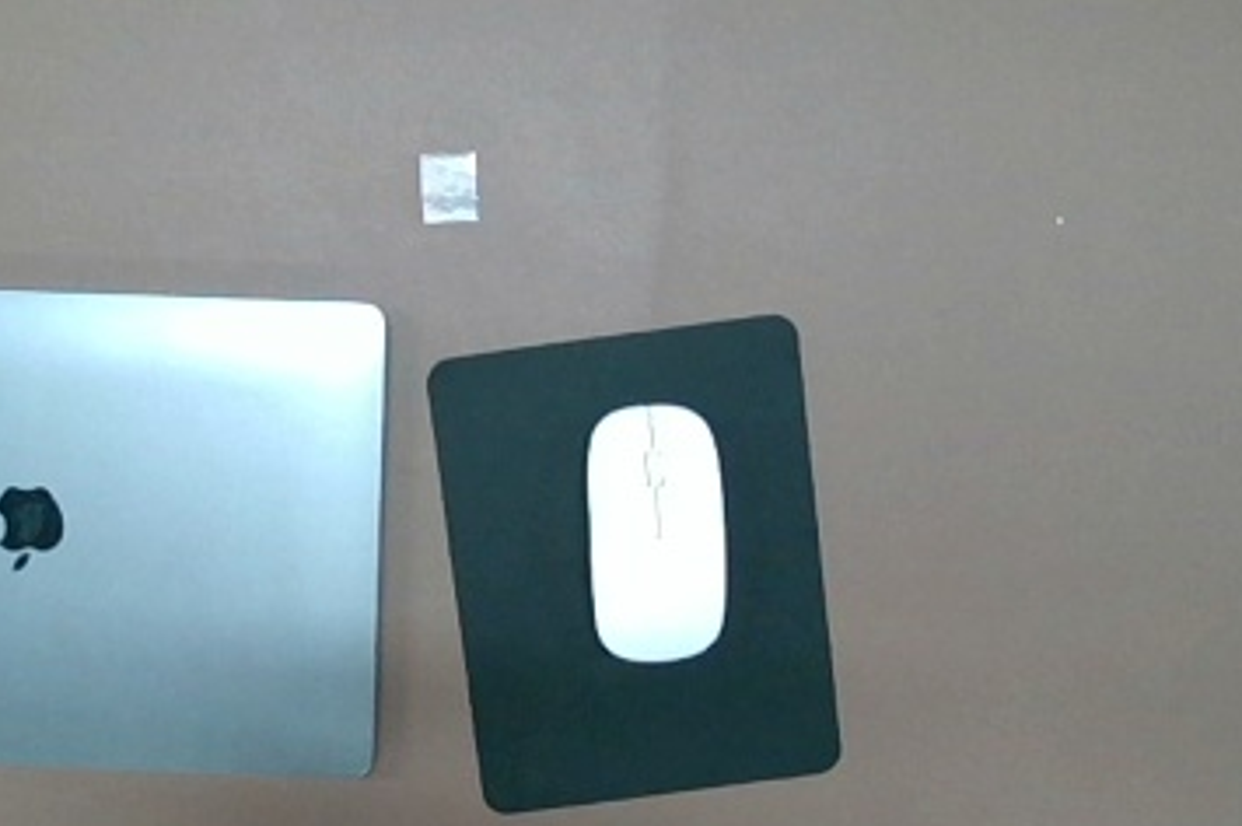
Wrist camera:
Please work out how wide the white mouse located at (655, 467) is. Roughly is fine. 0.06 meters
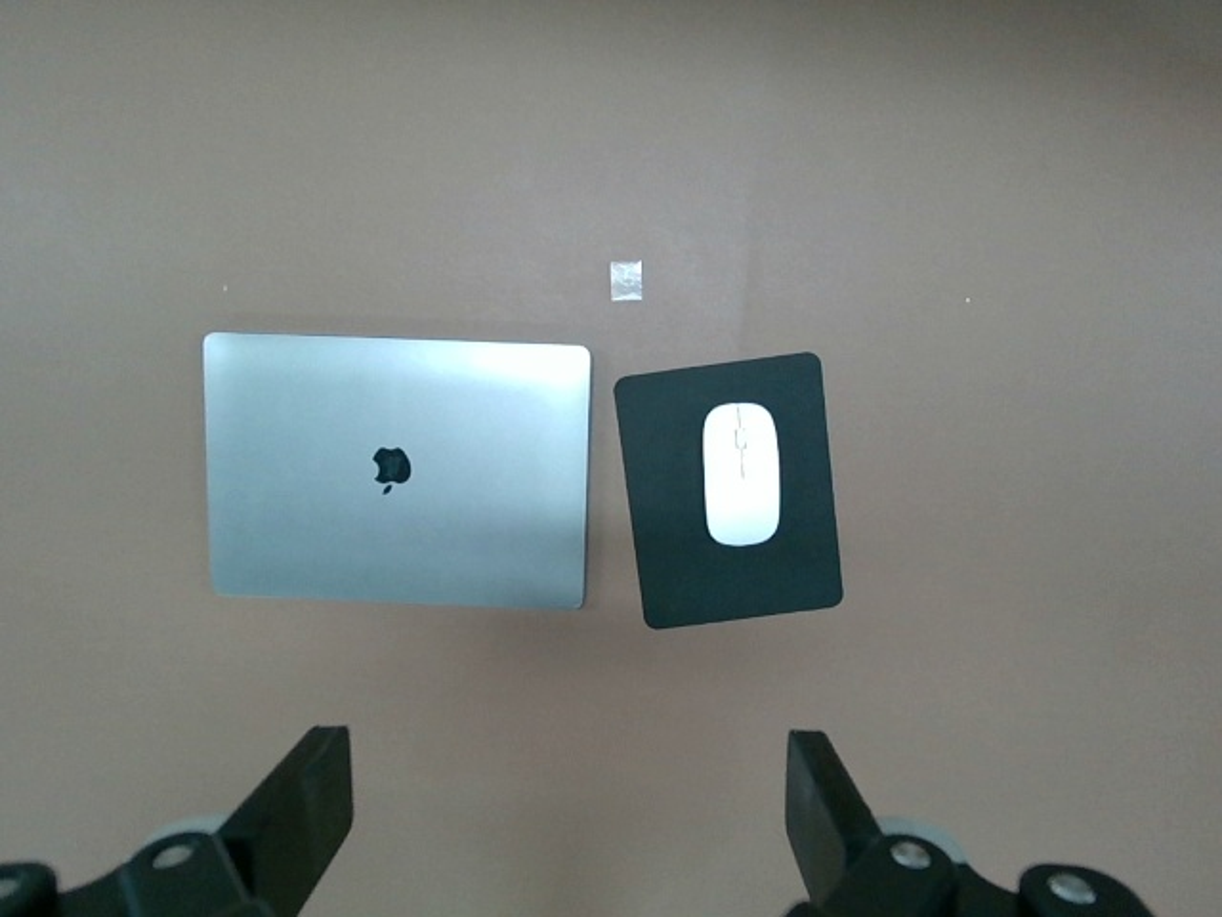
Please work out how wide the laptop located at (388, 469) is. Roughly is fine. 0.21 meters
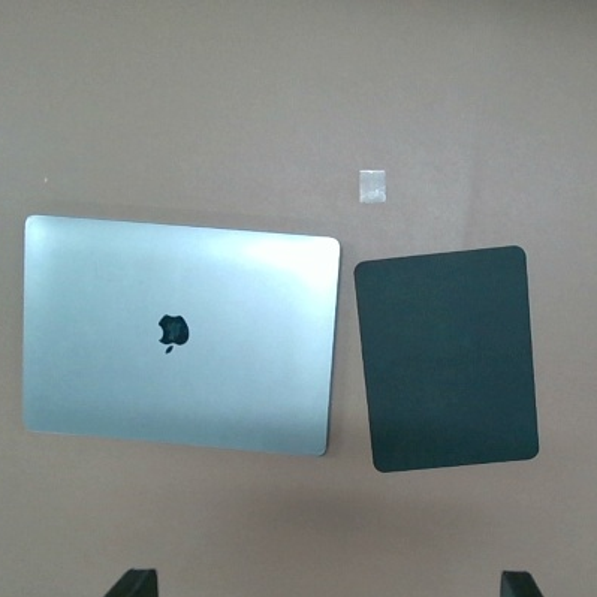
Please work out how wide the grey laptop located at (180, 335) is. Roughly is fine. 0.21 meters
